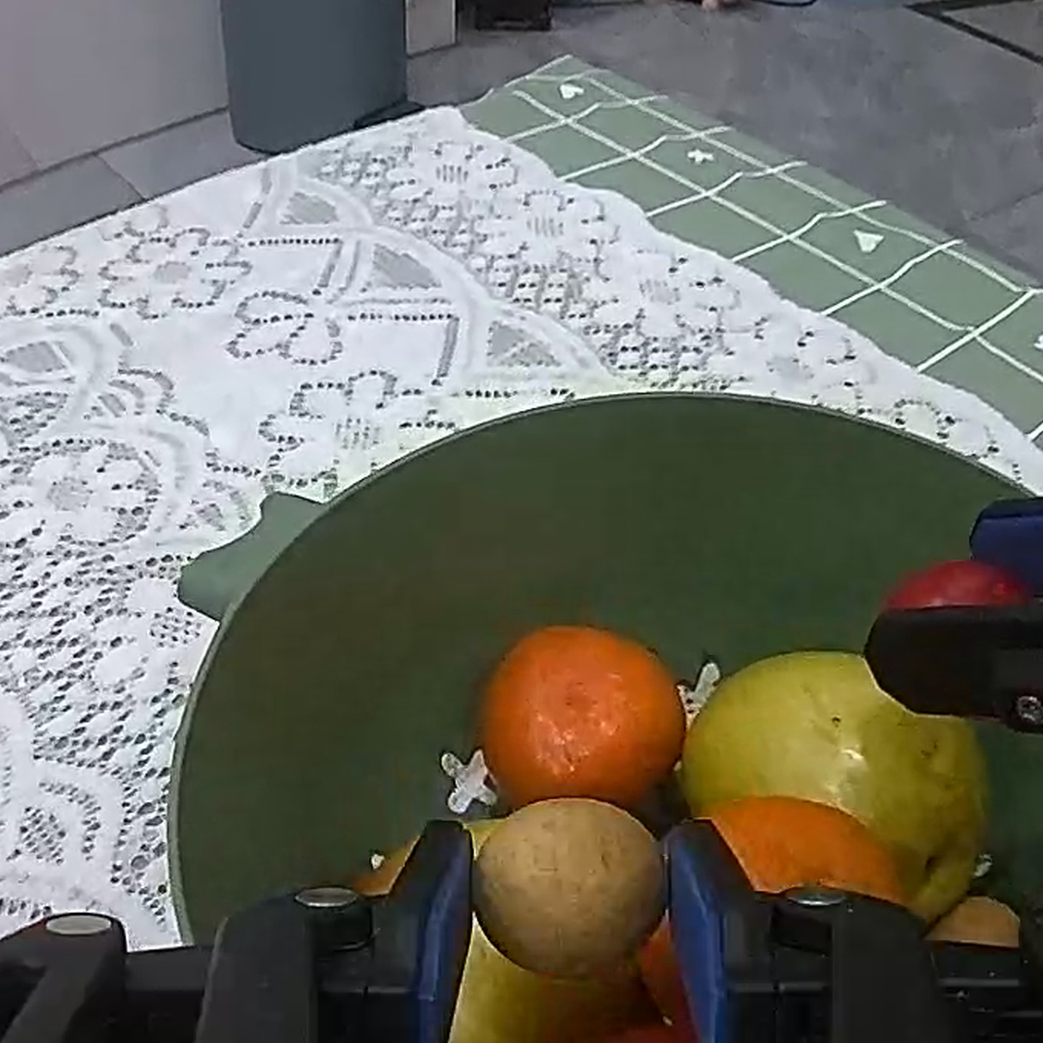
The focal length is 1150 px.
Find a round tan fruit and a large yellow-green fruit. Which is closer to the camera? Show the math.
Round tan fruit: at (563, 871), depth ~ 14.3 cm
Large yellow-green fruit: at (810, 727), depth ~ 22.1 cm
Compare the depths: 14.3 < 22.1
Answer: round tan fruit
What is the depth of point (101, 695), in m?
0.29
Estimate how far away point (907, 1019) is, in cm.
7.9
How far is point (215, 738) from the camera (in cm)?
19.1
